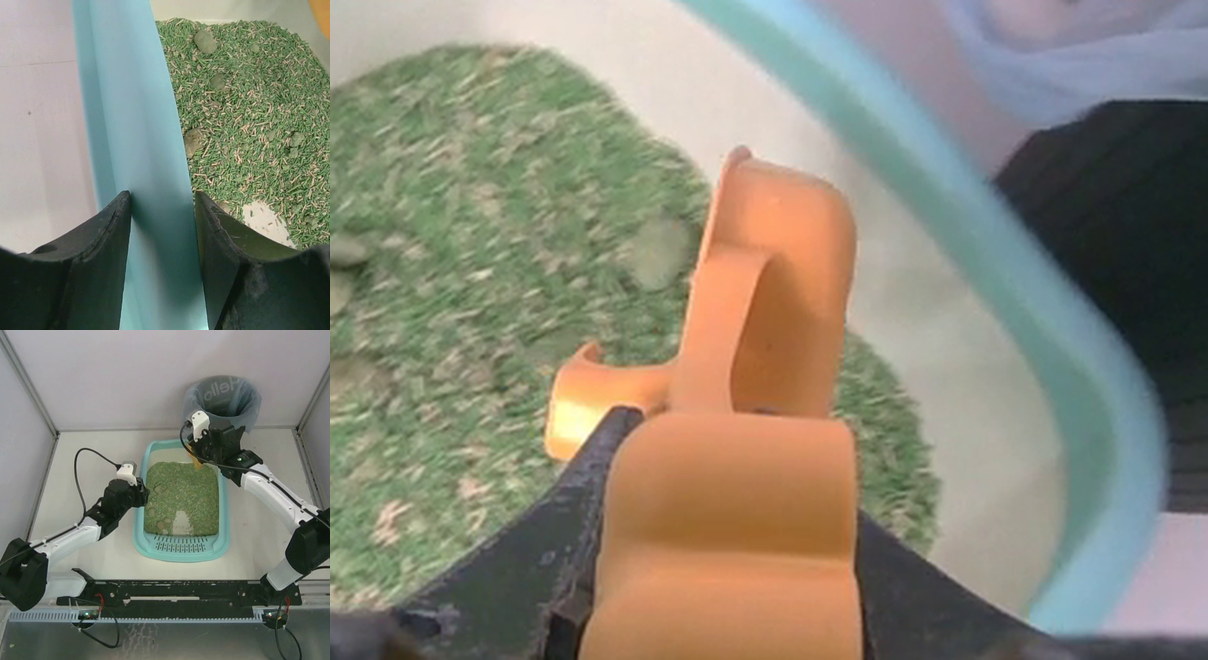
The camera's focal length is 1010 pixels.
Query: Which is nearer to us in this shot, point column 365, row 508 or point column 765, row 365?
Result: Point column 765, row 365
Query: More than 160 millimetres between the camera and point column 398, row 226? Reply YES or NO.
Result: YES
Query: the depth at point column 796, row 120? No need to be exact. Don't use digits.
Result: Three hundred fifty-two millimetres
